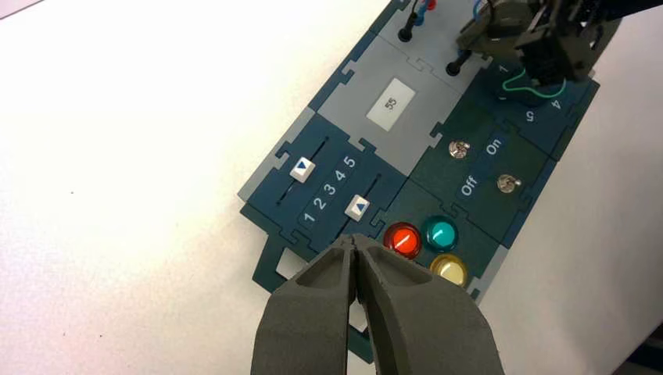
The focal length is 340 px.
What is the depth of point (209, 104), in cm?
38.3
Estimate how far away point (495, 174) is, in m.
0.309
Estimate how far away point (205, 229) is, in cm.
35.9
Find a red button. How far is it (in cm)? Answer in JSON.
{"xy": [403, 240], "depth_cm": 28.2}
